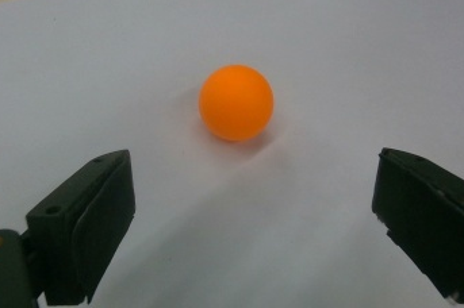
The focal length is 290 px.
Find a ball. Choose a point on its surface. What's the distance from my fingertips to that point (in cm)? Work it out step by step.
Where the fingertips would meet: pixel (249, 165), depth: about 11.4 cm
Ball: pixel (236, 104), depth: about 14.3 cm
Forward = object depth - fingertip depth = 14.3 - 11.4 = 2.9 cm
Right of the fingertips: about -0.4 cm
Down from the fingertips: about -2.8 cm
Distance = sqrt(forward^2 + right^2 + down^2) = sqrt(2.9^2 + (-0.4)^2 + (-2.8)^2) = 4.1 cm
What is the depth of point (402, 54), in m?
0.239
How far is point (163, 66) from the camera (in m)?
0.195
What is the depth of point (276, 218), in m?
0.143
